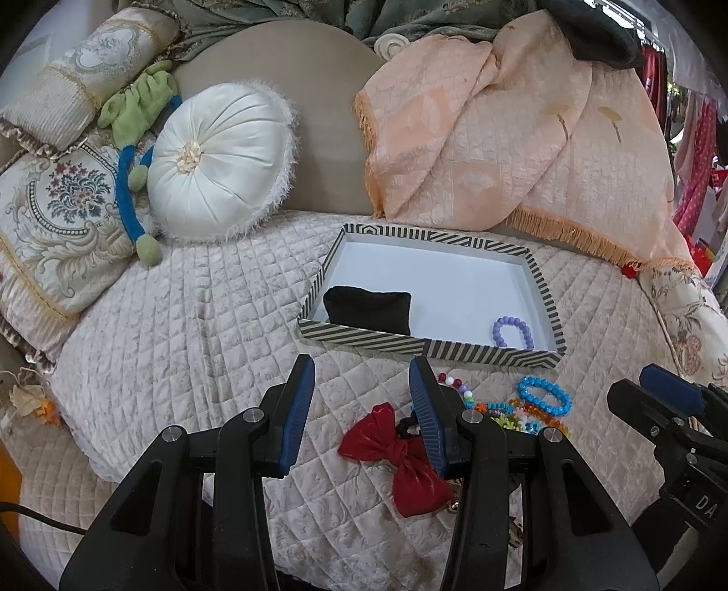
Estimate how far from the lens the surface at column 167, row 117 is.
21 inches
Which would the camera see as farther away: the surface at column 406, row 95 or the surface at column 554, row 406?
The surface at column 406, row 95
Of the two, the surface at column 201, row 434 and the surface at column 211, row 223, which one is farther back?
The surface at column 211, row 223
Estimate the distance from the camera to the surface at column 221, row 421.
10 inches
